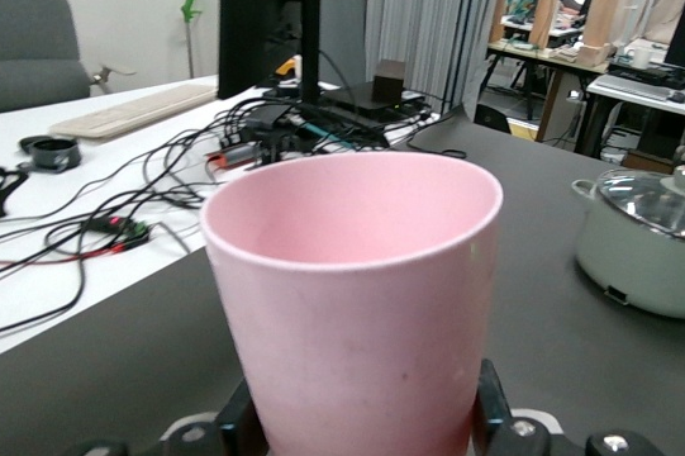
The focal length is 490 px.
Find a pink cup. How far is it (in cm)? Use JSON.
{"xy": [329, 350], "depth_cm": 9.3}
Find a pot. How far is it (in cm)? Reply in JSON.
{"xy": [672, 248], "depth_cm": 63.6}
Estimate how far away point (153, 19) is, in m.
2.312
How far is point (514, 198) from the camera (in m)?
0.989
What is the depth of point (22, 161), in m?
0.861
